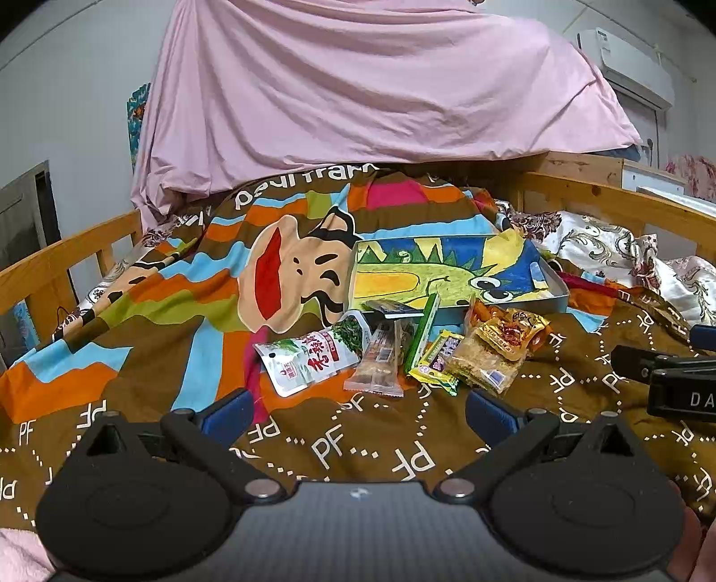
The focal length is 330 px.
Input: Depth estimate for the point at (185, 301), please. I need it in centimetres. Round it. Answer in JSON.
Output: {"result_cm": 44}
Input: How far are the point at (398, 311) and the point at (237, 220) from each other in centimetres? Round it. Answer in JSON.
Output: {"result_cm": 48}
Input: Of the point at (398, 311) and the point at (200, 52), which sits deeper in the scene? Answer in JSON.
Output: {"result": "point at (200, 52)"}
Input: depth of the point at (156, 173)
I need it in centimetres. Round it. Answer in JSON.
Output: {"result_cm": 75}
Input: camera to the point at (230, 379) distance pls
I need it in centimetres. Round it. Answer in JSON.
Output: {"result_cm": 35}
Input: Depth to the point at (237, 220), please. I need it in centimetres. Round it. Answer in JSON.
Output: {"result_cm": 68}
